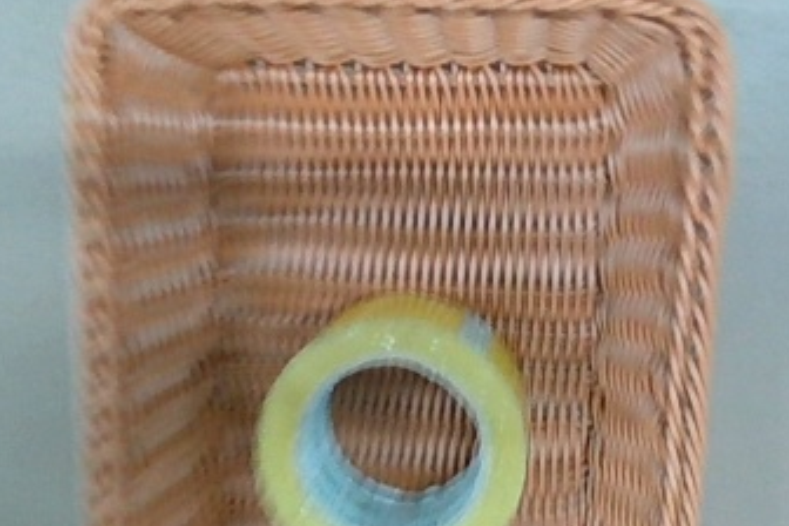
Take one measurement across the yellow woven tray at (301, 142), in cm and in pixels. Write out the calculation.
Real size ≈ 23.9 cm
Opposite edges: (82, 378), (704, 384)
Size in the image = sqrt((704 - 82)^2 + (384 - 378)^2) = 622 px
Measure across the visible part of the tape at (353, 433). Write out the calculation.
Real size ≈ 10.9 cm
Opposite edges: (262, 415), (524, 467)
Size in the image = sqrt((524 - 262)^2 + (467 - 415)^2) = 267 px
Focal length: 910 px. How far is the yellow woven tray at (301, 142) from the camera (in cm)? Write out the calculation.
Distance = focal length * real size / size in the image = 910 * 23.9 / 622 = 35.0 cm
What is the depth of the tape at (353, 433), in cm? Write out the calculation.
Distance = focal length * real size / size in the image = 910 * 10.9 / 267 = 37.1 cm
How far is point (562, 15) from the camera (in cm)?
32.7
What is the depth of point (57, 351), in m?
0.411
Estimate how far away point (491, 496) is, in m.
0.370
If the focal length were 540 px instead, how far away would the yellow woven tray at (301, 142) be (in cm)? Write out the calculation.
Distance = focal length * real size / size in the image = 540 * 23.9 / 622 = 20.7 cm
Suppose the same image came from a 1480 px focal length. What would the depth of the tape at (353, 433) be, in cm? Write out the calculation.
Distance = focal length * real size / size in the image = 1480 * 10.9 / 267 = 60.4 cm
